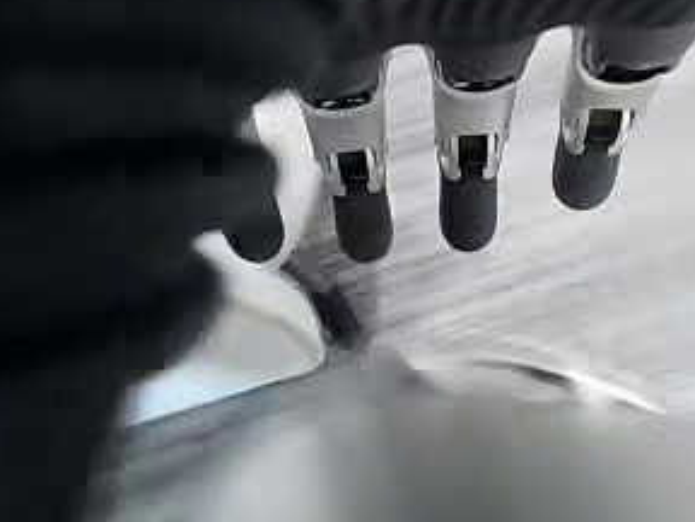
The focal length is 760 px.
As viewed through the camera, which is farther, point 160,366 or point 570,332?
point 570,332

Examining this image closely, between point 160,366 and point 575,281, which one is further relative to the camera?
point 575,281

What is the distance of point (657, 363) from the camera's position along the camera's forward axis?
1.870ft

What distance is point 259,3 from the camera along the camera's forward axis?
6.3 centimetres

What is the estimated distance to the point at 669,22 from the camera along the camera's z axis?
100 millimetres

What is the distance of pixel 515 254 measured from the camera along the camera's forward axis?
604 mm

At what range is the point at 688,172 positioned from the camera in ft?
1.917

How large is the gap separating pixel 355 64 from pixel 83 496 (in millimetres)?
82

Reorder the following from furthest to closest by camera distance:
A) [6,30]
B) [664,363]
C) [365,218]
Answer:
[664,363] → [365,218] → [6,30]

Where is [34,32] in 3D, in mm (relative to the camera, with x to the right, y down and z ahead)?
(-19, -14, 50)

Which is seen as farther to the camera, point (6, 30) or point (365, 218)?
point (365, 218)

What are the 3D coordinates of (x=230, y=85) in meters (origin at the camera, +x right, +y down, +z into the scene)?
(-0.010, -0.014, 0.064)

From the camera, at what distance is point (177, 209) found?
6.3 cm

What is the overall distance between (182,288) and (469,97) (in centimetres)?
10.4

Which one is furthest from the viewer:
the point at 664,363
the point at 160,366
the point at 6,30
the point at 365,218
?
the point at 664,363

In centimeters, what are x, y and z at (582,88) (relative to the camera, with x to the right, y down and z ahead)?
(4.6, -3.3, 14.6)

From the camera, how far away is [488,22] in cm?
9.5

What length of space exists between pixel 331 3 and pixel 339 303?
562 mm

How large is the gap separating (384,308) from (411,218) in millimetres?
77

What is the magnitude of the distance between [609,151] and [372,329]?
0.459 m

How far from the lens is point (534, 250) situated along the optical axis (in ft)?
1.973

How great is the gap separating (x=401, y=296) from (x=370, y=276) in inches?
1.22

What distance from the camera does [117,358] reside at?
0.206 ft
